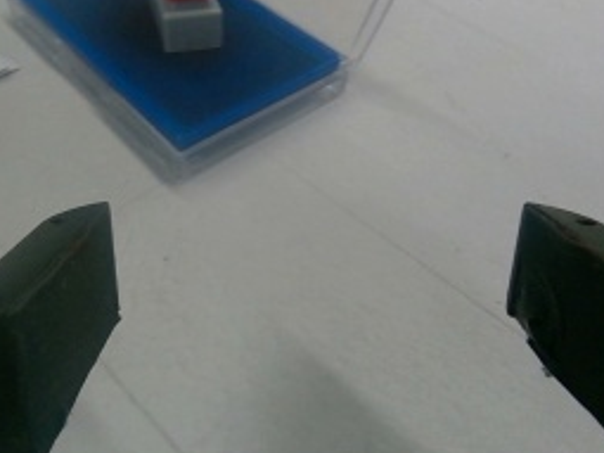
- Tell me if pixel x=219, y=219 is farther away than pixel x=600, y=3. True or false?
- False.
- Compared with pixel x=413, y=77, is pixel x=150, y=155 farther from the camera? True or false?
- False.
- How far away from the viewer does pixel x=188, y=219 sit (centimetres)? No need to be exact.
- 17 cm.
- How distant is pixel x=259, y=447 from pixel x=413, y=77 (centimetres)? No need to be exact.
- 17 cm.
